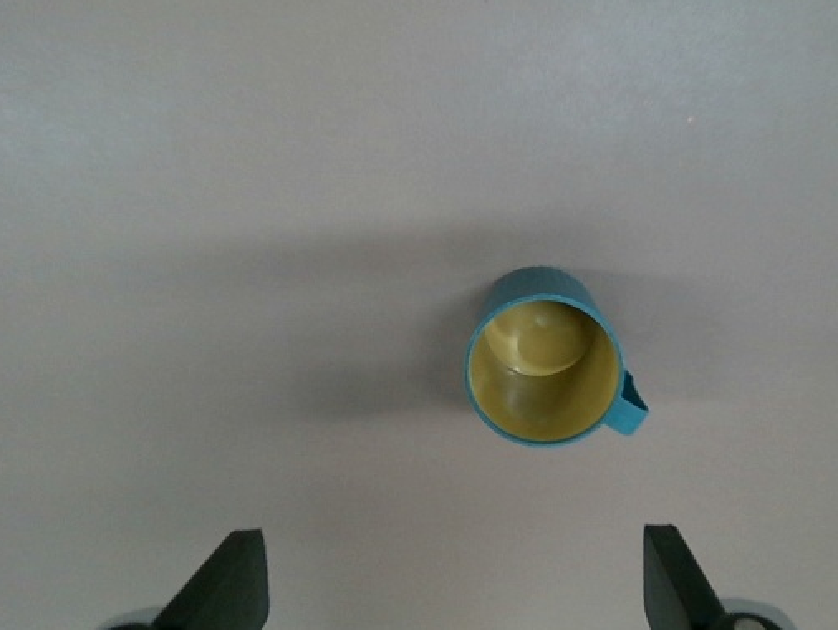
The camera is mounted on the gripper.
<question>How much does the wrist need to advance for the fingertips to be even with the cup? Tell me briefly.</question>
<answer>25.1 centimetres forward.</answer>
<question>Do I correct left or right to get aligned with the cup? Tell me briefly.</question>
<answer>Confirmed: right.</answer>
